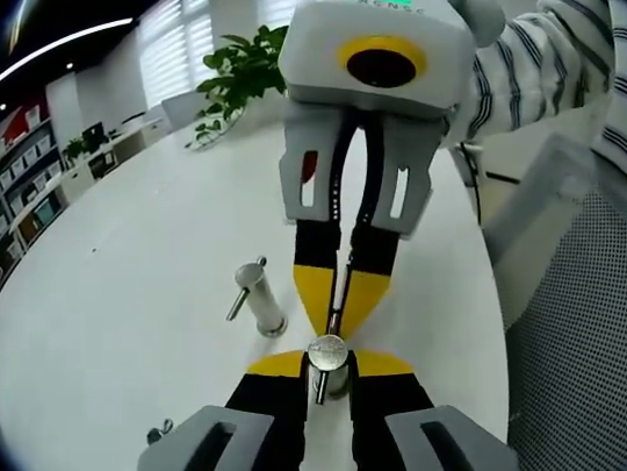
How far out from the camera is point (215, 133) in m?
0.747

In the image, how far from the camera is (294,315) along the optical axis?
0.663ft

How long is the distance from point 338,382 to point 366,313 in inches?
2.03

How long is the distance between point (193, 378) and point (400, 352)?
0.543 ft

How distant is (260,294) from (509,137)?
255.5 centimetres

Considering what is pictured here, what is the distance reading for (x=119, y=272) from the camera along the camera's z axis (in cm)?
26.4

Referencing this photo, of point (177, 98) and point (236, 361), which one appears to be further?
point (177, 98)

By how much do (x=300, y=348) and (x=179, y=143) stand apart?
2.970 ft

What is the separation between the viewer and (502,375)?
127 mm

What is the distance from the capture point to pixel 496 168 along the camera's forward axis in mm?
1875

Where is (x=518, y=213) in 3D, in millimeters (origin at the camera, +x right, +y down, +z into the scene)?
(237, -29, 214)

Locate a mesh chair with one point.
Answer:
(592,309)

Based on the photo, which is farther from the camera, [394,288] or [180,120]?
[180,120]

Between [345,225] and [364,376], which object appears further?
[345,225]

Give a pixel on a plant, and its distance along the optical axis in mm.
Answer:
[240, 76], 642 mm

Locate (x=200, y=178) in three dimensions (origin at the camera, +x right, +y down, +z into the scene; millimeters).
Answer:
(-234, -118, 463)

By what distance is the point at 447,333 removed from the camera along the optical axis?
6.63 inches

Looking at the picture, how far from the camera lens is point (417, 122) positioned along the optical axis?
0.104m

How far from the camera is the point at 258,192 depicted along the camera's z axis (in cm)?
38.0
